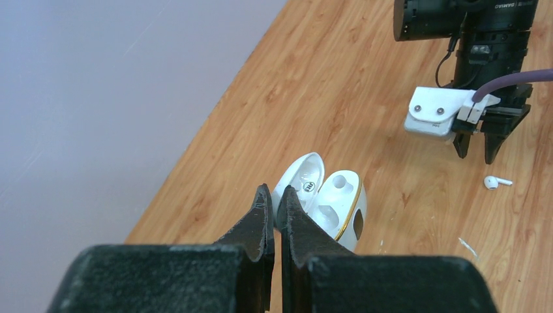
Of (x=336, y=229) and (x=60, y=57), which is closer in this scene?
(x=336, y=229)

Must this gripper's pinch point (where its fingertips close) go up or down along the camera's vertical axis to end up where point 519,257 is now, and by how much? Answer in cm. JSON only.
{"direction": "down", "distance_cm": 10.0}

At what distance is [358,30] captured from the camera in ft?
2.133

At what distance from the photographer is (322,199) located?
0.153m

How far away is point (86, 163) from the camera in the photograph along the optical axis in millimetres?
523

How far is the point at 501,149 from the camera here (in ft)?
1.315

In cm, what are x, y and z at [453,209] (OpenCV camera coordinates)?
(23.8, 7.0, 38.8)

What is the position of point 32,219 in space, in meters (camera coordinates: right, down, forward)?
(-0.426, 0.103, 0.477)

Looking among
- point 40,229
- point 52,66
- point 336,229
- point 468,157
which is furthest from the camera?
point 40,229

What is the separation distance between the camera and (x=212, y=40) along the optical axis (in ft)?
2.216

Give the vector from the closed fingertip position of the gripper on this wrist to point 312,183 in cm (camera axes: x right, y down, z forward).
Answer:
(1.9, -0.4, 1.2)

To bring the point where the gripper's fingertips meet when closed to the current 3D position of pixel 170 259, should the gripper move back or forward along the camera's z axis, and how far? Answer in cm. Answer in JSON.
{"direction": "back", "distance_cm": 11.6}

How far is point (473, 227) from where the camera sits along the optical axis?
367mm

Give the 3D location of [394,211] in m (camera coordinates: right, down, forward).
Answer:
(0.168, 0.078, 0.418)

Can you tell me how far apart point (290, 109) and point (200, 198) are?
0.882 feet

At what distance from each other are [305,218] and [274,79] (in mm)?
621

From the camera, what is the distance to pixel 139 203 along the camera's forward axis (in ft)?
2.055

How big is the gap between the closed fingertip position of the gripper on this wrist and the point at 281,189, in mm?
13

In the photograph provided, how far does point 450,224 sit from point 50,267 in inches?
26.82

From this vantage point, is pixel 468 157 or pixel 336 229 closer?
pixel 336 229

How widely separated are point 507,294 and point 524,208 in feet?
0.360

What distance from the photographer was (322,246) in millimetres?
76

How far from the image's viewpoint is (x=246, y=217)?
100 mm

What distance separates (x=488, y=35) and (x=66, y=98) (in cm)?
60.0

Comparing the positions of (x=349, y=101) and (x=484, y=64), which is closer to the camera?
(x=484, y=64)

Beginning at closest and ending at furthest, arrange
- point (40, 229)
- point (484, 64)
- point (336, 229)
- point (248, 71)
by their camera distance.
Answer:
point (336, 229) < point (484, 64) < point (40, 229) < point (248, 71)

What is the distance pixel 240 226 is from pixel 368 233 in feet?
1.206
